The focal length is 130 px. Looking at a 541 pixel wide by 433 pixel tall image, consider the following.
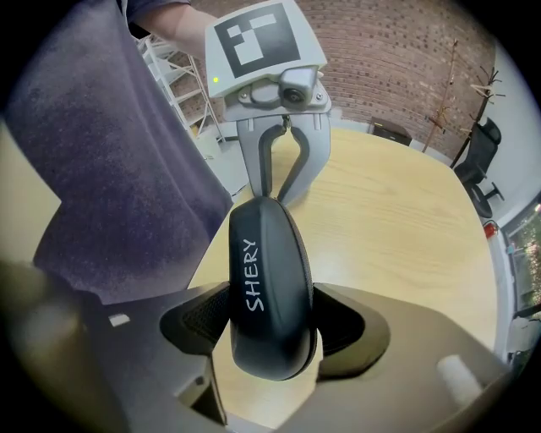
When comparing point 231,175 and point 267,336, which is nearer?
point 267,336

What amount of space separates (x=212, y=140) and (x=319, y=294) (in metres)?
2.208

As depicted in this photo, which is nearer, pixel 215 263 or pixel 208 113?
pixel 215 263

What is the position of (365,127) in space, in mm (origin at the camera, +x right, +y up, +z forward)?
(1209, 1174, 1191)

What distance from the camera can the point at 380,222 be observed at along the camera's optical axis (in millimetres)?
144

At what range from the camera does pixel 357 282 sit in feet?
0.374

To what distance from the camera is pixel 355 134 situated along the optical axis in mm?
288

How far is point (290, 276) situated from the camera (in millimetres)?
89

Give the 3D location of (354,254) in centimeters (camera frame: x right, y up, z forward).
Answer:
(9.8, -4.2, 13.0)

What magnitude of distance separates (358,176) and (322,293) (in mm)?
212

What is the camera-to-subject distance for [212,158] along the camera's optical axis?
1818 millimetres

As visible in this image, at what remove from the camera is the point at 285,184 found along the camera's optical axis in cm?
13.7

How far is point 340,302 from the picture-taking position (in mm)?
65

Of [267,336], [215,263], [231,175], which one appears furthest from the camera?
[231,175]

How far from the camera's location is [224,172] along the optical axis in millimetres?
1581

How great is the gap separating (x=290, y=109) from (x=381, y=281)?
0.200 metres

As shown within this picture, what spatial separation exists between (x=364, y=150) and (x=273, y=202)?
29.1 centimetres

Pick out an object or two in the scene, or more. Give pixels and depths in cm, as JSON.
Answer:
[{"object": "case", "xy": [268, 287], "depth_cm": 8.1}]
